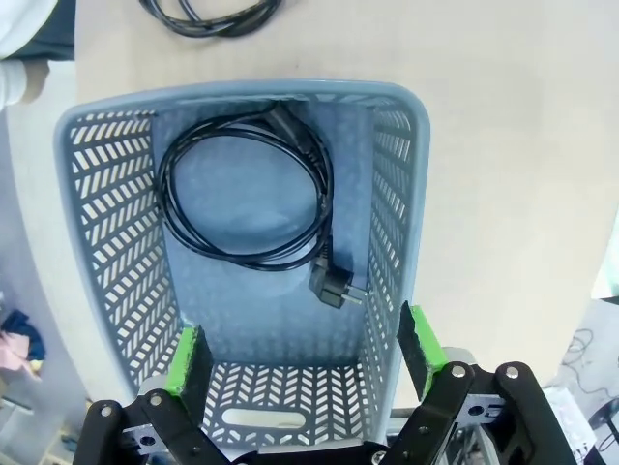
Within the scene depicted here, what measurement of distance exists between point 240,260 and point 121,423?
0.251 meters

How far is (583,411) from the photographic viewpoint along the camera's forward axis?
173.5 cm

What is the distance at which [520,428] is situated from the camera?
71mm

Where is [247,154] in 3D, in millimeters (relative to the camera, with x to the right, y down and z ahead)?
(-56, -73, 301)

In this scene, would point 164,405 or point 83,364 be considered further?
point 83,364

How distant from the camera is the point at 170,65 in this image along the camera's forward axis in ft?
0.891

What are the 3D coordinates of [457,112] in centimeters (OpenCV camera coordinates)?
(13.0, -11.0, 27.8)

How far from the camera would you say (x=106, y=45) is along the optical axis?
0.261 metres

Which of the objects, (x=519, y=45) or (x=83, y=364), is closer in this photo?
(x=519, y=45)

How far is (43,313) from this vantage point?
1599 millimetres

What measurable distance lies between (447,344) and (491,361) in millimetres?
79

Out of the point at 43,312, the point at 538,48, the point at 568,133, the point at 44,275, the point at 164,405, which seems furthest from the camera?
the point at 43,312

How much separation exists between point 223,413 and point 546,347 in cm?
41.0

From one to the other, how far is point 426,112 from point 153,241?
26.5 cm

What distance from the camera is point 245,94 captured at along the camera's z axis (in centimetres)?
17.2

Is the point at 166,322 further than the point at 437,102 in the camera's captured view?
Yes

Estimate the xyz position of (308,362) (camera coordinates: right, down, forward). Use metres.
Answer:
(-0.003, 0.146, 0.394)

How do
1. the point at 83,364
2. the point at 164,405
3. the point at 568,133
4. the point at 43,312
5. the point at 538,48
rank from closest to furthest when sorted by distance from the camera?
the point at 164,405 < the point at 538,48 < the point at 568,133 < the point at 43,312 < the point at 83,364

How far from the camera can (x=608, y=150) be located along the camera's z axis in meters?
0.274

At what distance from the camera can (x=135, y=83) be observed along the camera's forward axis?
27.8 cm

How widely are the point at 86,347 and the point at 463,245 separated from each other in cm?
204.7

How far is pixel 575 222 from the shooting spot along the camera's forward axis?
31.0cm

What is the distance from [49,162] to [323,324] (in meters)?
1.548
